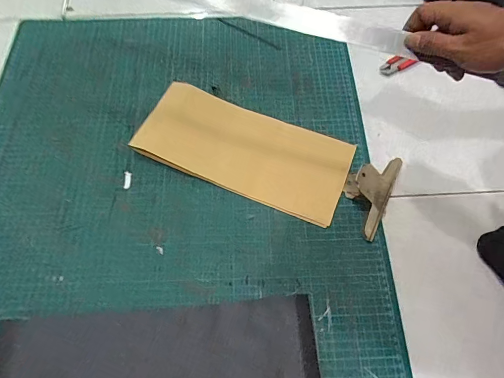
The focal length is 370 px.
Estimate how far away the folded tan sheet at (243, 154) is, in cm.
55.4
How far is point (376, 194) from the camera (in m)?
0.51
